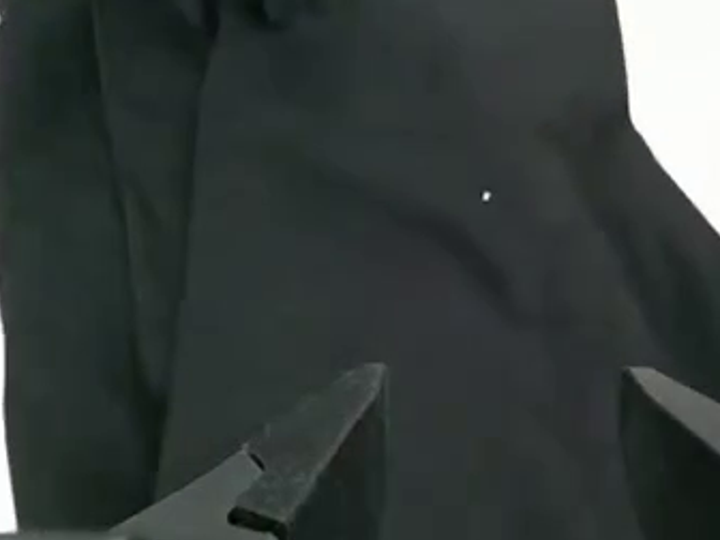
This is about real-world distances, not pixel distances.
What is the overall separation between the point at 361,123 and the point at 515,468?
0.135 meters

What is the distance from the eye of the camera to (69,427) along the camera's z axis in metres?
0.206

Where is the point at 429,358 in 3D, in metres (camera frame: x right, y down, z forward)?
(0.023, 0.029, 0.228)

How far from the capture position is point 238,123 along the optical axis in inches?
10.02

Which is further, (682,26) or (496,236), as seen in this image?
(682,26)

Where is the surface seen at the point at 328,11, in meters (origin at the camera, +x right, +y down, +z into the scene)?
(-0.012, -0.102, 0.277)

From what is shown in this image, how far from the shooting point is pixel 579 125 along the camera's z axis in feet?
0.927

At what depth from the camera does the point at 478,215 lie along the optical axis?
0.818 ft

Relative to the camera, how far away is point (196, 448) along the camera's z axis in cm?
20.0

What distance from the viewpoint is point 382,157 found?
25.4cm

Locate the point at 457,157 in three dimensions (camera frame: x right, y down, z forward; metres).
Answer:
(0.037, -0.042, 0.259)

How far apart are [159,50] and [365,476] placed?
0.730 feet

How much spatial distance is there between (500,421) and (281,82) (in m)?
0.147

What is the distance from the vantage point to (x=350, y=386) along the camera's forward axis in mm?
96

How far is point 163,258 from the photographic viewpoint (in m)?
0.231

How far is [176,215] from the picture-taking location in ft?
0.783

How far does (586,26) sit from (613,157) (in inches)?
2.98

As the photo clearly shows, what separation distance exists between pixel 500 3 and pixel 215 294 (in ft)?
0.603

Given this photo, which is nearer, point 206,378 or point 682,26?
point 206,378

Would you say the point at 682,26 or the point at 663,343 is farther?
the point at 682,26
